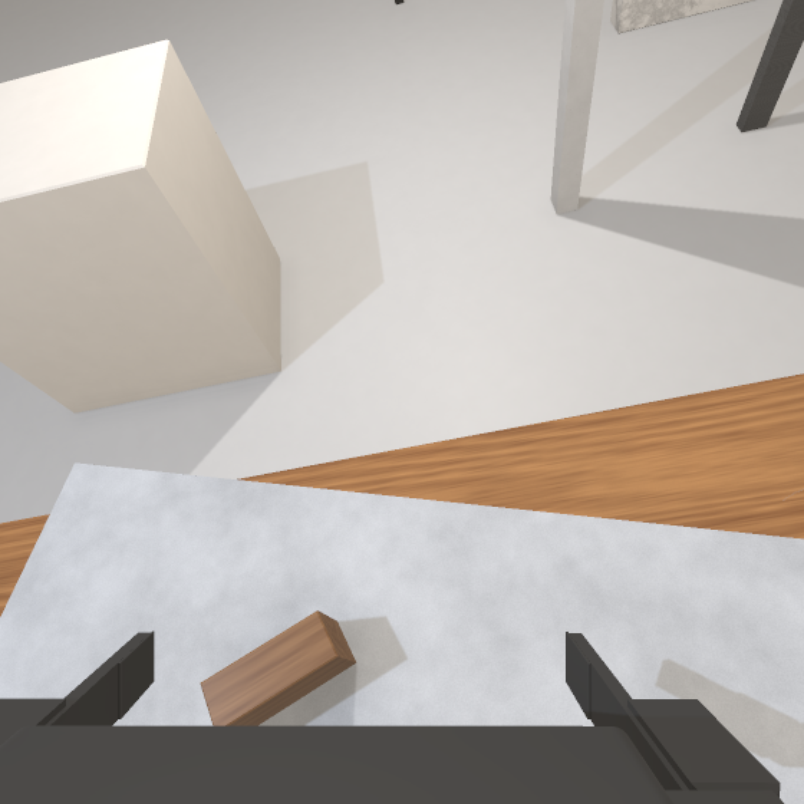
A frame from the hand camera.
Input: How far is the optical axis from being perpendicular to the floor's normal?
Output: 59 degrees.
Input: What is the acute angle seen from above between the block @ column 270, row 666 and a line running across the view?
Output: 29 degrees.
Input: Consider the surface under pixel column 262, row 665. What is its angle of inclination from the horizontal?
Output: 0 degrees.
